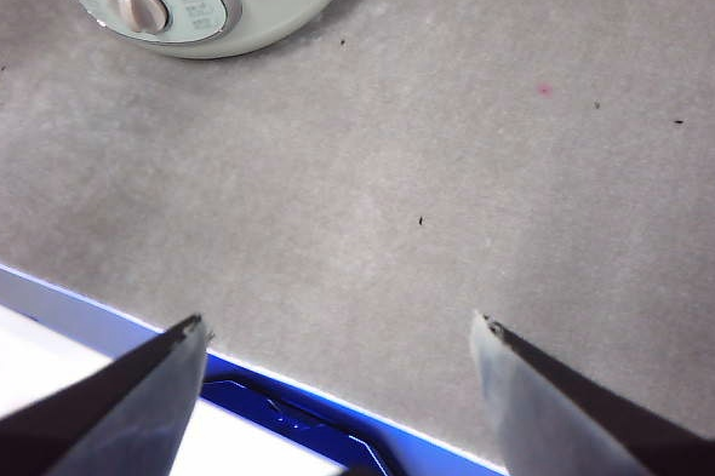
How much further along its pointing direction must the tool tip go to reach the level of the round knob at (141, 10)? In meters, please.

0.26

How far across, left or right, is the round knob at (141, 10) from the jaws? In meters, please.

0.13 left

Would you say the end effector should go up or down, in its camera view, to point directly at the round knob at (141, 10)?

up

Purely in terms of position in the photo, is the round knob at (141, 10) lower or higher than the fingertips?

higher

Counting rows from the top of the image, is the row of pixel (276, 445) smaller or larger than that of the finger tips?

larger

